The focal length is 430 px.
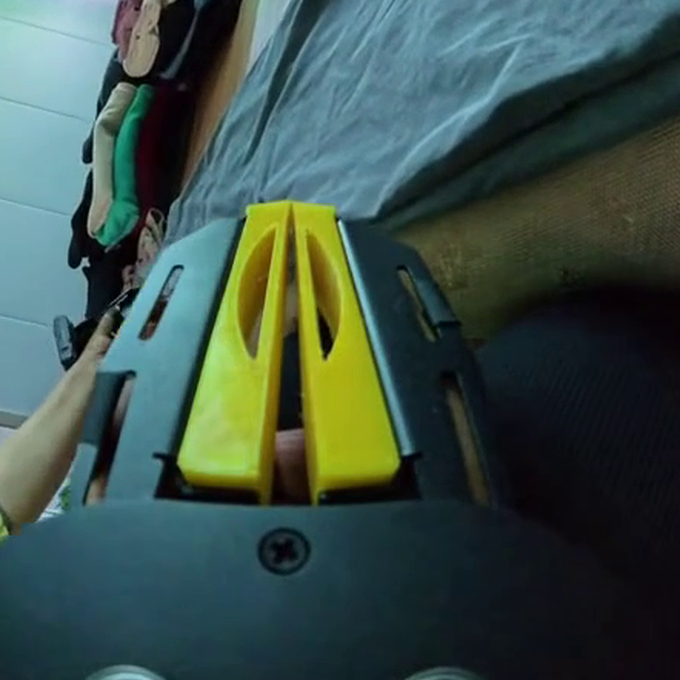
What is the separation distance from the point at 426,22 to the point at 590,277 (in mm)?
168

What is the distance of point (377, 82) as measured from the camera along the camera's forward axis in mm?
250

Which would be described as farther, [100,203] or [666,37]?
[100,203]

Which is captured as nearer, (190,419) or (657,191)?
(190,419)

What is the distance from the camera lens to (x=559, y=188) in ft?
0.504

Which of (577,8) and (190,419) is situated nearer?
(190,419)

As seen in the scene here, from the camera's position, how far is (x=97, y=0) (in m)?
1.807

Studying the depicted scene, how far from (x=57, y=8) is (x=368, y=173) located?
2.867 metres

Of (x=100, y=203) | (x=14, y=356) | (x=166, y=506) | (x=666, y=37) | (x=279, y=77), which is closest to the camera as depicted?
(x=166, y=506)

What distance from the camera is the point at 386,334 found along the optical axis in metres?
0.083

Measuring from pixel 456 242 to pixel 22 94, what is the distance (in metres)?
2.593

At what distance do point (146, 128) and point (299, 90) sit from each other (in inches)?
33.56

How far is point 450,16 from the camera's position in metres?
0.181

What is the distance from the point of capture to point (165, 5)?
2.473 feet

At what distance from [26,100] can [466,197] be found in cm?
257.8

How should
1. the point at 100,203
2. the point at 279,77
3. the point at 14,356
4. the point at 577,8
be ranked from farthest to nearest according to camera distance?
1. the point at 14,356
2. the point at 100,203
3. the point at 279,77
4. the point at 577,8

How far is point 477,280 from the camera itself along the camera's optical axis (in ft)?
0.687

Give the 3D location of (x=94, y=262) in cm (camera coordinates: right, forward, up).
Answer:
(-80.0, 125.4, 22.2)

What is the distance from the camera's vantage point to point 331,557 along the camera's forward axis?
5.3cm

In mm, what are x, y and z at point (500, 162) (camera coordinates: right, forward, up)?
(65, 154, 66)

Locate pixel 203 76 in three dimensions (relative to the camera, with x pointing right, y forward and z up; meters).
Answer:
(-0.376, 1.001, 0.717)

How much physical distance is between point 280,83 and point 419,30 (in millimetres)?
222

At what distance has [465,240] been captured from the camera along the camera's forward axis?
0.658 feet
